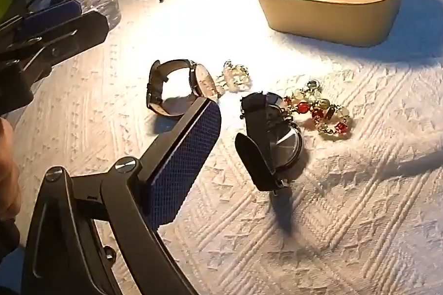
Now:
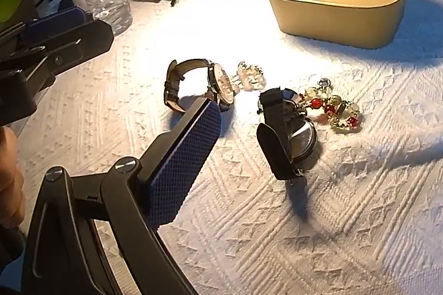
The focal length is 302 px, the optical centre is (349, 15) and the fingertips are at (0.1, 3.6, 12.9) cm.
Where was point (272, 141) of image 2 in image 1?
[251, 150]
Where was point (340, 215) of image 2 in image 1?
[326, 229]
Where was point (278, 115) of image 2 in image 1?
[260, 121]
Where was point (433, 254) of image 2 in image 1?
[425, 272]
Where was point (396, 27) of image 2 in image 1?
[391, 23]
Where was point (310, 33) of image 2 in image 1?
[300, 30]
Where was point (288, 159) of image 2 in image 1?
[270, 170]
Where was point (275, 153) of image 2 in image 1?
[255, 163]
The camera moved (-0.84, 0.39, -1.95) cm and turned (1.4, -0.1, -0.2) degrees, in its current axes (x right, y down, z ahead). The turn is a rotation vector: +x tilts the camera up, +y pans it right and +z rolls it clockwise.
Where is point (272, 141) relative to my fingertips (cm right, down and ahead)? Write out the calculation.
Match in image 1: (251, 150)
Lens distortion: too large to triangulate
Depth by eye ~ 17.9 cm
Right of the camera ~ -5.0 cm
Down from the camera ~ 8.1 cm
From the fingertips = (right, down, depth) - fingertips = (-5.0, 8.1, 17.9) - (0.1, 3.6, 12.9) = (-5.1, 4.5, 5.0) cm
Between the fingers? no
